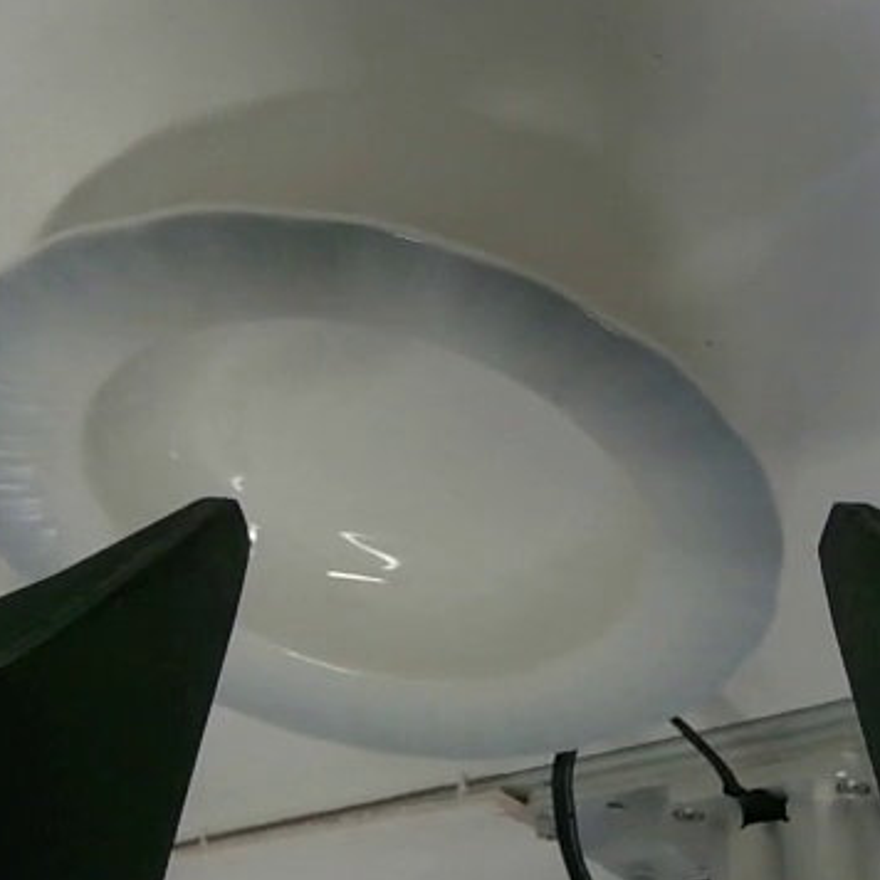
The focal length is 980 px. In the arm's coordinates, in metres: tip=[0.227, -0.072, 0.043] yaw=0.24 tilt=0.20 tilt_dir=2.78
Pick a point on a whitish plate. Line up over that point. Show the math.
Whitish plate: at (352, 433)
Where the gripper would land: (556, 371)
Gap right in the image ≈ -0.052 m
Gap up in the image ≈ -0.049 m
Image right, in the arm's axes = (cos(yaw), sin(yaw)) = (cos(0.24), sin(0.24)) = (0.971, 0.238)
Image up, in the arm's axes = (-sin(yaw), cos(yaw)) = (-0.238, 0.971)
Move = gap right × image right + gap up × image up = -0.052 × (0.971, 0.238) + (-0.049) × (-0.238, 0.971) = (-0.039, -0.060) m
Target = tip + move = (0.227, -0.072) + (-0.039, -0.060) = (0.188, -0.132) m
Length of the move = √((-0.039)² + (-0.060)²) = 0.072 m
Lined up before moving (within 0.02 m)? 0.072 ≥ 0.02, so no
